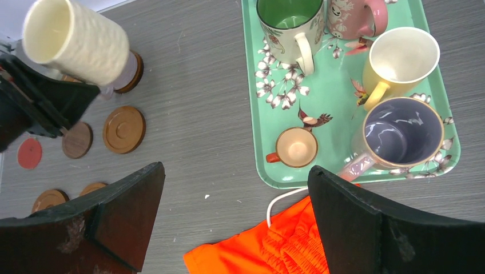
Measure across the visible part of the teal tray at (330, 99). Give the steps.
True size ~ 18.6 cm
Opposite edges: (249, 95), (353, 87)
Size in the image = sqrt((353 - 249)**2 + (95 - 87)**2) = 104 px
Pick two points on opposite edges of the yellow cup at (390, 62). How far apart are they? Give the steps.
True size ~ 8.1 cm
Opposite edges: (374, 41), (411, 88)
Size in the image = sqrt((411 - 374)**2 + (88 - 41)**2) = 60 px
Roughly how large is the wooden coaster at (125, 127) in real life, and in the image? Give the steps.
True size ~ 10.8 cm
Opposite edges: (124, 106), (124, 153)
Size in the image = 153 - 106 = 47 px
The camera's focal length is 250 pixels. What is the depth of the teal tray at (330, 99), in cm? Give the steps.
Depth = focal length * true size / size in the image = 250 * 18.6 / 104 = 44.7 cm
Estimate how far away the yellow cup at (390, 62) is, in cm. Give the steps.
Depth = focal length * true size / size in the image = 250 * 8.1 / 60 = 33.8 cm
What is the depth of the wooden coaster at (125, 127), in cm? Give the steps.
Depth = focal length * true size / size in the image = 250 * 10.8 / 47 = 57.4 cm
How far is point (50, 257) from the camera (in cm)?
6.0
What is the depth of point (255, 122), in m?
0.46
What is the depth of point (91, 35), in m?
0.30
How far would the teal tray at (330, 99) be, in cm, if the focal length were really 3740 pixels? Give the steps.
Depth = focal length * true size / size in the image = 3740 * 18.6 / 104 = 668.9 cm
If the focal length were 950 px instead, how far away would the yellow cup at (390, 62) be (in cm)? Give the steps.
Depth = focal length * true size / size in the image = 950 * 8.1 / 60 = 128.2 cm
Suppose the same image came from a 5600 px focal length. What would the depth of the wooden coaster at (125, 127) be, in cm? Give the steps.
Depth = focal length * true size / size in the image = 5600 * 10.8 / 47 = 1286.8 cm
